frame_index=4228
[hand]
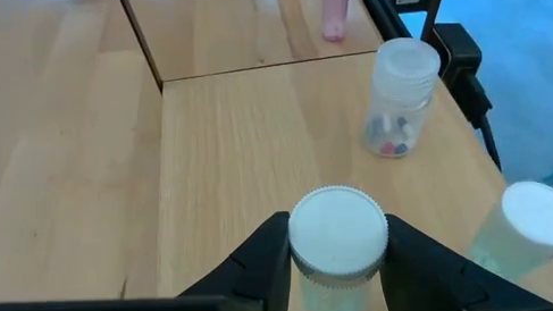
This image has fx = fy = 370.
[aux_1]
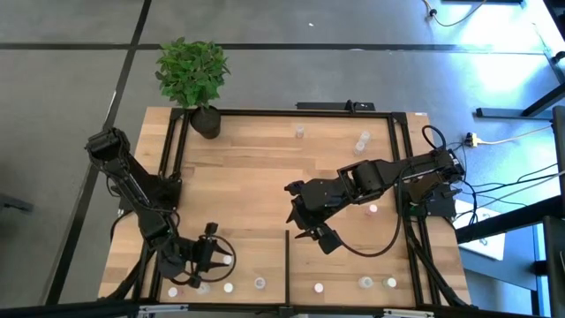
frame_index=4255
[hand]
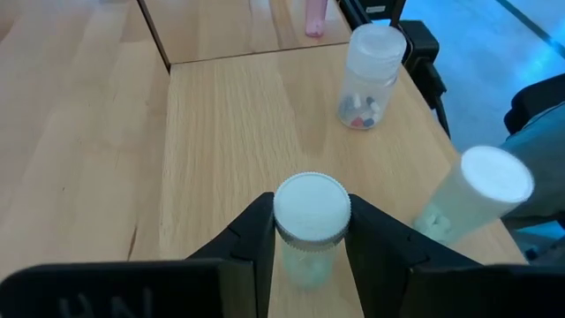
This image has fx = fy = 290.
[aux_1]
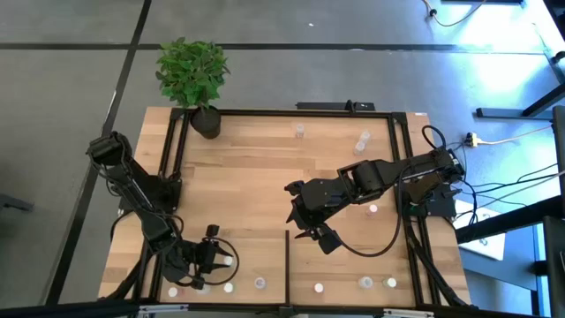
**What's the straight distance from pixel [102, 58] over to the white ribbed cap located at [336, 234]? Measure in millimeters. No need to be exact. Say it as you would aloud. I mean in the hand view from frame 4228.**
three hundred fifty-six millimetres

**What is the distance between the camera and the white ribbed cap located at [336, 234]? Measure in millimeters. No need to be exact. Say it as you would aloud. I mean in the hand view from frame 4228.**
ninety-five millimetres

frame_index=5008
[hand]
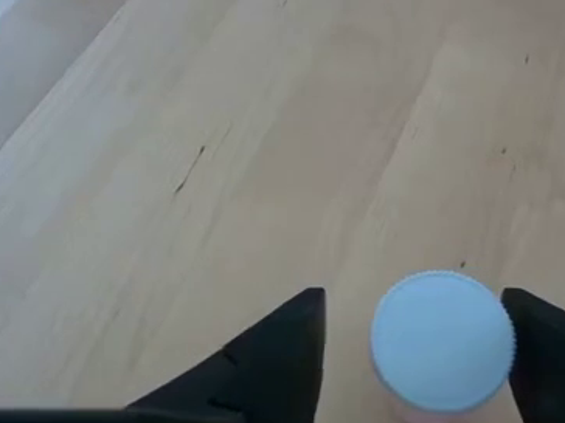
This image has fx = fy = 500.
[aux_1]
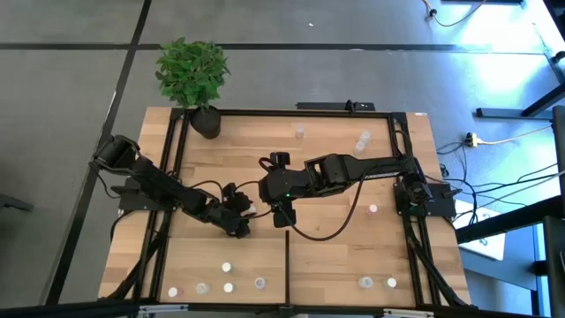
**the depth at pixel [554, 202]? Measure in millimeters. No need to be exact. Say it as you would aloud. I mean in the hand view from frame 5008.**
one hundred fifty-nine millimetres

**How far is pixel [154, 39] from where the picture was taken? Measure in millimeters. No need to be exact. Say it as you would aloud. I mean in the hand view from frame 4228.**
three hundred ninety-three millimetres

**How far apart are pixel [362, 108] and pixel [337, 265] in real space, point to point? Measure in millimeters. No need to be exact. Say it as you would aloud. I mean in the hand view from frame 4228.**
one hundred seventy-three millimetres

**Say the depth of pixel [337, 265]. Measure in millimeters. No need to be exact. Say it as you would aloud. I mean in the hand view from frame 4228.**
ninety millimetres

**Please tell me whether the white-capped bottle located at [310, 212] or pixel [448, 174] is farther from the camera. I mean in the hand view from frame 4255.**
pixel [448, 174]

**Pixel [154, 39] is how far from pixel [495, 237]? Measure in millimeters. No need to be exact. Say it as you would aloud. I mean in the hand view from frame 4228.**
three hundred sixty-five millimetres

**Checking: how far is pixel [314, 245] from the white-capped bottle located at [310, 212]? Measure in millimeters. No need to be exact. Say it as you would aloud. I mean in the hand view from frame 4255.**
eleven millimetres

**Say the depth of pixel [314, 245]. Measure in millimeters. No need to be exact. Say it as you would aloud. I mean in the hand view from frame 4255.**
ninety-two millimetres

